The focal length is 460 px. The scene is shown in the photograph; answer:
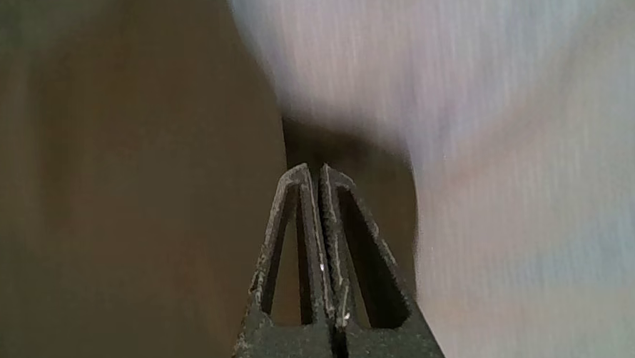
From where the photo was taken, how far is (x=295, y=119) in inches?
7.00

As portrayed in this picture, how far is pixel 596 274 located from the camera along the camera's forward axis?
0.181 metres

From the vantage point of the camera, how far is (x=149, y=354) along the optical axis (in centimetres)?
19.9

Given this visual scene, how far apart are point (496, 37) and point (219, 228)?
12.5 centimetres

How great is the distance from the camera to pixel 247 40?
0.555 ft

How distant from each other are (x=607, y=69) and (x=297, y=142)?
110mm

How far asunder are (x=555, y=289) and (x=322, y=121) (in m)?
0.110

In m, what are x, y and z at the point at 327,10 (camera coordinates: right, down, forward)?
(0.003, -0.062, 0.170)

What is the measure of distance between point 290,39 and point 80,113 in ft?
0.283

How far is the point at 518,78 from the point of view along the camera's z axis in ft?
0.559

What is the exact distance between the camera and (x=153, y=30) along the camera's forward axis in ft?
0.534

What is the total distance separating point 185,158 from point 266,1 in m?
0.066

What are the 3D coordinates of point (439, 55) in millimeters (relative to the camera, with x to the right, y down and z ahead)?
(43, -45, 171)

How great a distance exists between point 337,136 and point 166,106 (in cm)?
6.7

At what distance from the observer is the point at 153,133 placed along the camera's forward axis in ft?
0.569

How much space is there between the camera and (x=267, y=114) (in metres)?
0.174

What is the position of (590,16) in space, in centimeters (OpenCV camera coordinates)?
(9.1, -5.5, 16.4)

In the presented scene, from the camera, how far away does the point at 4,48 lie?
165mm
